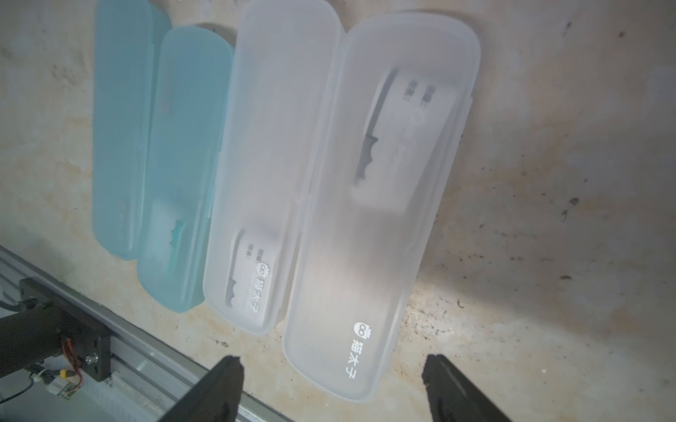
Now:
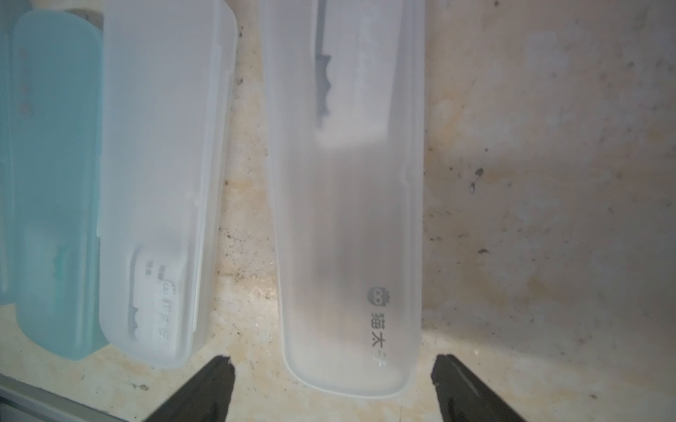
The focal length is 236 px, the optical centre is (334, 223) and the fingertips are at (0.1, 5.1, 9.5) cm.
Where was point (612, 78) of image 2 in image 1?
out of view
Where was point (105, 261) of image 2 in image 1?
[213, 238]
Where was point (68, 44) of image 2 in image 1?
[206, 57]
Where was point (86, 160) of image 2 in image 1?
[208, 154]
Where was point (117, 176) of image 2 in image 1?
[232, 170]
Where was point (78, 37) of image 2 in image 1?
[213, 51]
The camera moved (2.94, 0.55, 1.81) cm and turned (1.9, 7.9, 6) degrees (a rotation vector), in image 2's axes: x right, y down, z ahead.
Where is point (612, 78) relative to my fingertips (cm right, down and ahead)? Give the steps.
Same point in image 1: out of view, so can't triangulate
Estimated depth ≈ 9.8 cm
Right of the camera ≈ 11.5 cm
Down from the camera ≈ -5.6 cm
From the fingertips = (right, down, depth) - fingertips = (11.5, -5.6, 9.8) - (0.1, 5.1, 9.5) = (11.4, -10.7, 0.3) cm
Between the fingers? no
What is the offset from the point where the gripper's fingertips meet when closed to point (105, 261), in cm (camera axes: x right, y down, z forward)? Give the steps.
Same point in image 1: (213, 238)
Lens distortion: small
Corrected for the turn = (213, 238) rotated by (-1.9, -7.9, -6) degrees = (171, 263)
Shift in x = 171 - 105 = 66 px
Pixels from centre = 171 - 334 = -163 px
Depth = (focal length * move right - pixels from centre * move ahead) / shift = (236 * 2.94 - (-163) * 1.81) / 66 = (693.84 - (-295.03)) / 66 = 988.87 / 66 = 15.0 cm
Right of the camera ≈ -14.6 cm
Down from the camera ≈ 2.2 cm
From the fingertips = (right, down, depth) - fingertips = (-14.6, 2.2, 15.0) - (0.1, 5.1, 9.5) = (-14.7, -2.9, 5.5) cm
Between the fingers? no
